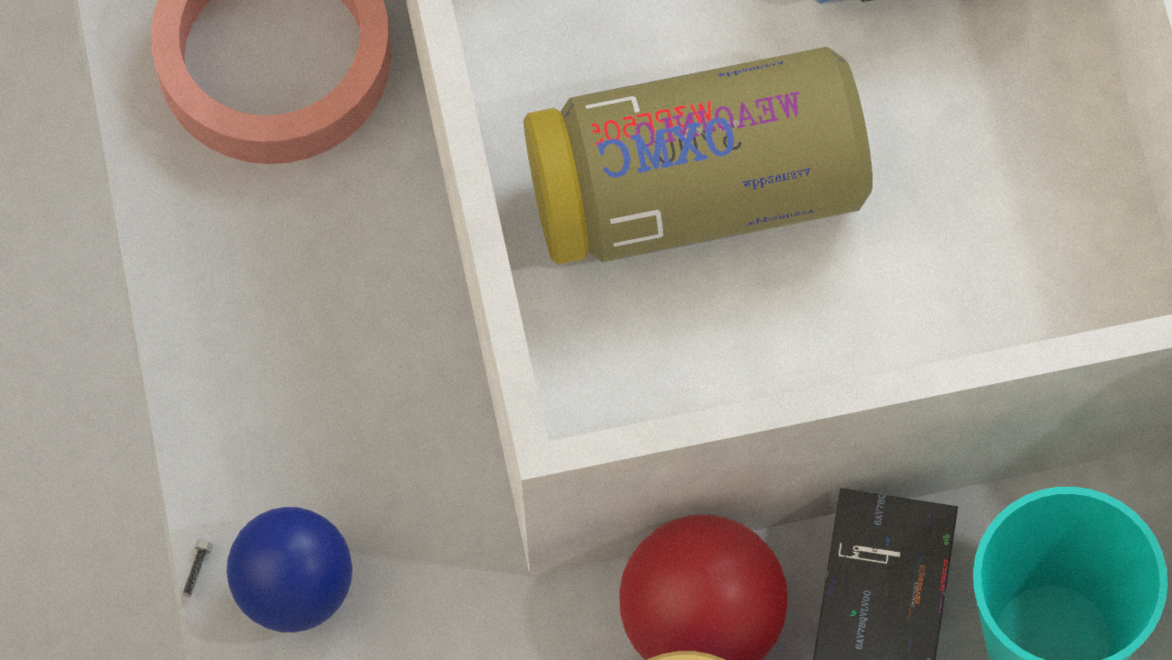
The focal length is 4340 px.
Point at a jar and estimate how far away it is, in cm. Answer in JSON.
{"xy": [699, 157], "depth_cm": 174.1}
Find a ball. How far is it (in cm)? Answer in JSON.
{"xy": [289, 569], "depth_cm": 170.3}
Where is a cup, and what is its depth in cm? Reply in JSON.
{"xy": [1068, 578], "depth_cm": 173.5}
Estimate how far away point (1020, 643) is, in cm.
173.5
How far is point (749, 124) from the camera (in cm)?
174.4
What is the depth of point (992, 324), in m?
1.785
